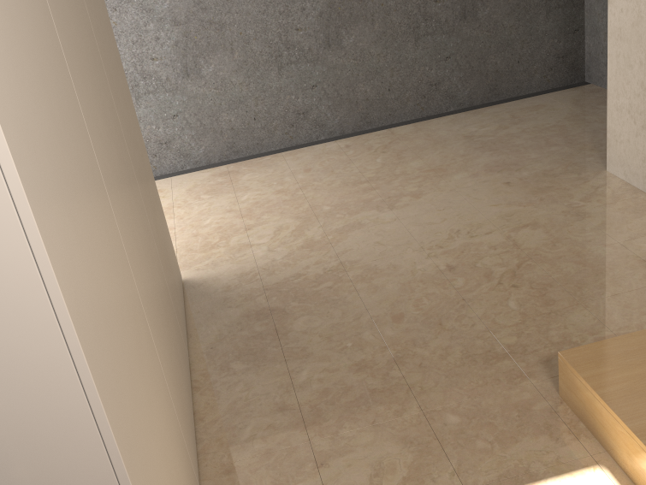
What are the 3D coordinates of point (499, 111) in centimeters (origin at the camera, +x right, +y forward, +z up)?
(127, 550, 94)

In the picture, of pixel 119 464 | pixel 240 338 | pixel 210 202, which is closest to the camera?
pixel 119 464

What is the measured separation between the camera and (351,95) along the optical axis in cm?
551

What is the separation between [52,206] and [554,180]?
3410 mm

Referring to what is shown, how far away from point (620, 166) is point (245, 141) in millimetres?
2596

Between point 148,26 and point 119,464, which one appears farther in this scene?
point 148,26

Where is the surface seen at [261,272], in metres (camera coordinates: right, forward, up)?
(-0.31, 3.76, -0.15)

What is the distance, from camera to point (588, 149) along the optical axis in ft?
14.9

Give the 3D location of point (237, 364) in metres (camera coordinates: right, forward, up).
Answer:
(-0.34, 3.04, -0.49)

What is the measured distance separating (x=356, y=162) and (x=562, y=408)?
9.24 ft

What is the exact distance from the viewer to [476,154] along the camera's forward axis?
4784 mm

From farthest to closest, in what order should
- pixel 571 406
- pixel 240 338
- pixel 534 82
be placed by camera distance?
pixel 534 82
pixel 240 338
pixel 571 406

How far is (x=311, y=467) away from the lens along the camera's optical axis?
2.42 meters

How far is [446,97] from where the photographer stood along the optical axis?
223 inches

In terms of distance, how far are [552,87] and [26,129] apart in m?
5.17

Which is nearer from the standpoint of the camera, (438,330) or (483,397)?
(483,397)

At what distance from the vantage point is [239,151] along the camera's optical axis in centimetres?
551

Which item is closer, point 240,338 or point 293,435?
point 293,435

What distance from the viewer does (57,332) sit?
1228mm

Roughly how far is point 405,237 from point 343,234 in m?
0.34

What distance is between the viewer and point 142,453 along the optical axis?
5.10ft

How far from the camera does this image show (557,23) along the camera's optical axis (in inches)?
221

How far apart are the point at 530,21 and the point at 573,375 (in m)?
3.84
